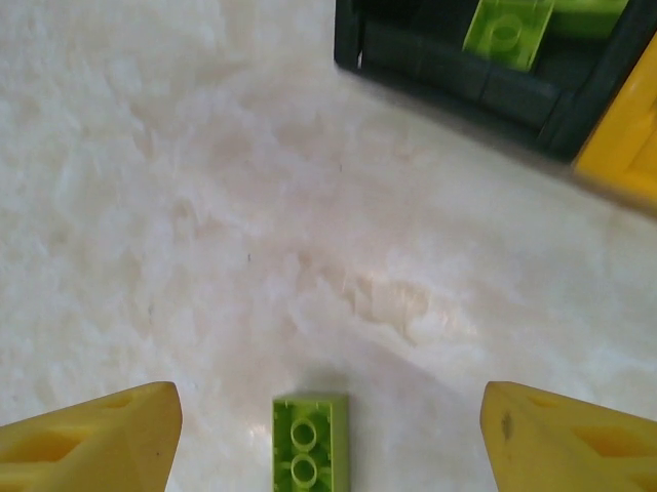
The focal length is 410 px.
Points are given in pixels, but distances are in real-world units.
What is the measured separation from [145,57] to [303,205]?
0.600ft

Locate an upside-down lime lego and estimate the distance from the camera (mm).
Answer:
[310, 444], 185 mm

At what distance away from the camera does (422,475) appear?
18.6cm

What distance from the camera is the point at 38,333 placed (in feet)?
0.967

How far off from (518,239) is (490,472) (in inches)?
4.12

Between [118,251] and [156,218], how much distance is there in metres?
0.038

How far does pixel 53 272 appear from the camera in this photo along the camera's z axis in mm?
299

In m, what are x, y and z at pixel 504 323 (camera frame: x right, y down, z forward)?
(0.080, 0.033, 0.183)

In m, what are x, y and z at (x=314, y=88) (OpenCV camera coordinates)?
(-0.008, -0.096, 0.239)

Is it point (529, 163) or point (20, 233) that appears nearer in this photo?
point (529, 163)

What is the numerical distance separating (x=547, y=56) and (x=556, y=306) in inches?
4.64

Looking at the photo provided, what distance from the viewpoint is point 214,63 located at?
272 millimetres

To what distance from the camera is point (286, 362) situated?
0.219 m

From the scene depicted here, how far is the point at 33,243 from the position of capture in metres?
0.312

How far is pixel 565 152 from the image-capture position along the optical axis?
0.154 meters

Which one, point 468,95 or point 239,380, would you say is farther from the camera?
point 239,380

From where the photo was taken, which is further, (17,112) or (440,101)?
(17,112)

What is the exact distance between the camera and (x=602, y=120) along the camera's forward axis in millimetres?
139
